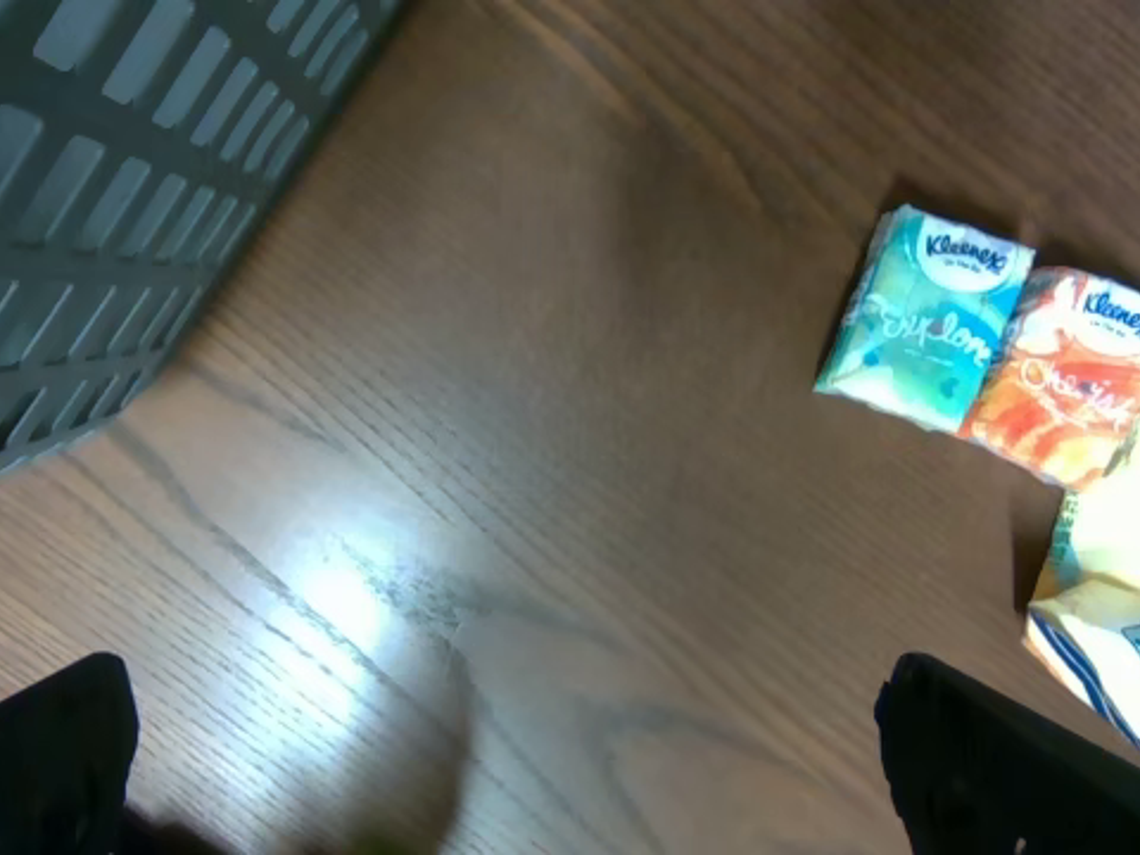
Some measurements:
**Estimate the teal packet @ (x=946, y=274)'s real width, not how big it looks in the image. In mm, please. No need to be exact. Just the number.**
54

